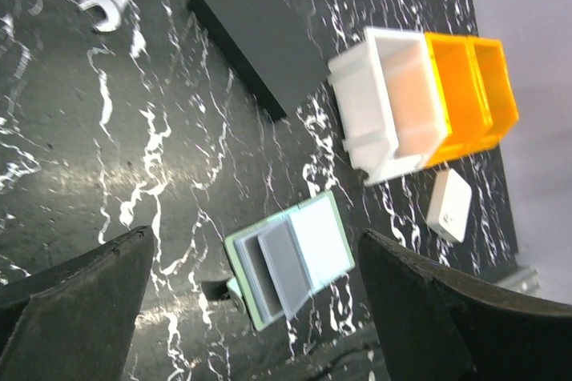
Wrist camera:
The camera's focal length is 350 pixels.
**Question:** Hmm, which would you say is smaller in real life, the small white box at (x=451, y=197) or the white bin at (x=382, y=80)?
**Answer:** small white box

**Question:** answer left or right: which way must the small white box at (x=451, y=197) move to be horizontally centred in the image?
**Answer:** left

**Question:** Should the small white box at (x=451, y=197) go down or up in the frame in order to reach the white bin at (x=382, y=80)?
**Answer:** up

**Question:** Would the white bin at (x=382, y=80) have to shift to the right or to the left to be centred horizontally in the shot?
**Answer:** left

